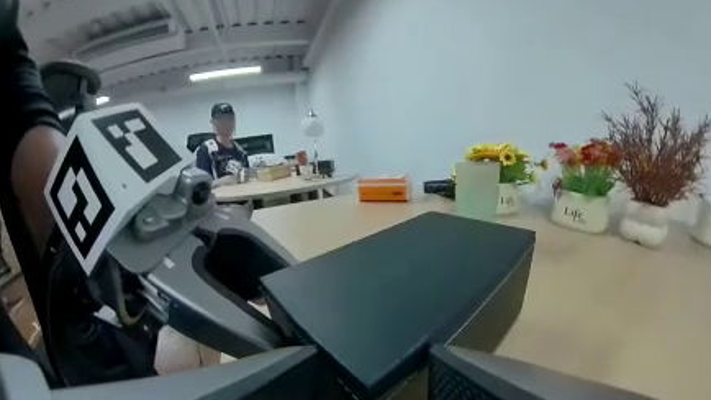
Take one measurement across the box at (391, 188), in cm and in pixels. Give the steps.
Physical size ≈ 15.9 cm
Edges: (357, 188), (410, 188)
Size in pixels = 410 − 357 = 53 px
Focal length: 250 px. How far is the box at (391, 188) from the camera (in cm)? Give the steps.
Distance from the camera = focal length × physical size ÷ size in pixels = 250 × 15.9 ÷ 53 = 75.0 cm
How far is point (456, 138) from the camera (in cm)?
129.4
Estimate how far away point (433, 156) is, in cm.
150.5
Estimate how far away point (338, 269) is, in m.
0.171
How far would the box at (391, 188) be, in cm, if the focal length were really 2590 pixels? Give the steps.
Distance from the camera = focal length × physical size ÷ size in pixels = 2590 × 15.9 ÷ 53 = 777.0 cm
